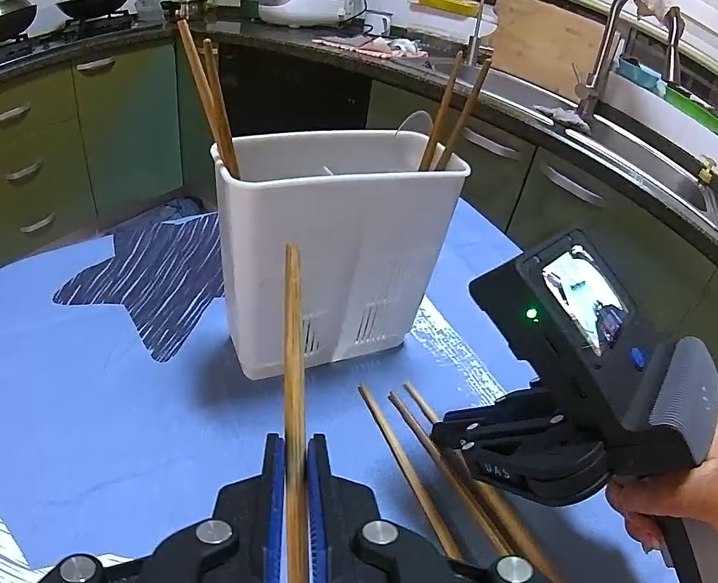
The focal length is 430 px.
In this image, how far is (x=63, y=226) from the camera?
136.3 centimetres

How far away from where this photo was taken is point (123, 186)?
149.9 cm

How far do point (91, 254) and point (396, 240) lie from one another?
314 millimetres

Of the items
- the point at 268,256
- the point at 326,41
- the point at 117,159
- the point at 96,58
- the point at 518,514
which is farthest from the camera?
the point at 117,159

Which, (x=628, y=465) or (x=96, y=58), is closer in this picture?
(x=628, y=465)

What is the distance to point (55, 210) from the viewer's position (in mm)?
1301

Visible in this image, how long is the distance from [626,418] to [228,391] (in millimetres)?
248

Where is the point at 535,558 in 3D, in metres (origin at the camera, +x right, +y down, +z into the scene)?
(0.123, 0.167, 0.227)

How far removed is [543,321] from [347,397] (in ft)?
0.584

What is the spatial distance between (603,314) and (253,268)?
177mm

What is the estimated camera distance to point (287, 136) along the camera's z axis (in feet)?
0.818

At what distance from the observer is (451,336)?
14.67 inches

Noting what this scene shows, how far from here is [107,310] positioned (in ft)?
1.070

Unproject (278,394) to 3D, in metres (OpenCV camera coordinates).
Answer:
(-0.057, 0.073, 0.296)

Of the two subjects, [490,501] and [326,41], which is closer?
[490,501]

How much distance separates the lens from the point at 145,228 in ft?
1.372

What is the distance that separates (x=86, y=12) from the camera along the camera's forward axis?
1.119 meters
